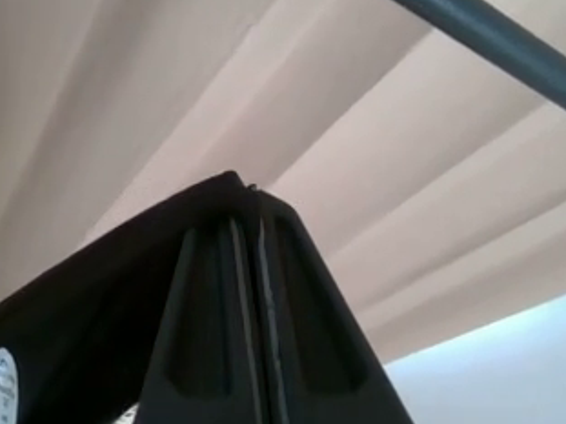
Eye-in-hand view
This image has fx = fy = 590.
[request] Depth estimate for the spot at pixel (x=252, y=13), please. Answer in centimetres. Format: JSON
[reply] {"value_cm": 58.6}
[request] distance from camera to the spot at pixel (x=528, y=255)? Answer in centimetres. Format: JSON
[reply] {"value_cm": 92.4}
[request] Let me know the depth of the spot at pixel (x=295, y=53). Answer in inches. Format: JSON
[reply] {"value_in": 24.9}
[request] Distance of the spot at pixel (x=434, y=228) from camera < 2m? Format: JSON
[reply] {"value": true}
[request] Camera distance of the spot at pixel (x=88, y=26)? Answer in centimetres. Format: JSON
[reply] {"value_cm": 58.9}
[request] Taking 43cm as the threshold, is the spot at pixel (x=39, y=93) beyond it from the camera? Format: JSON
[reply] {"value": true}
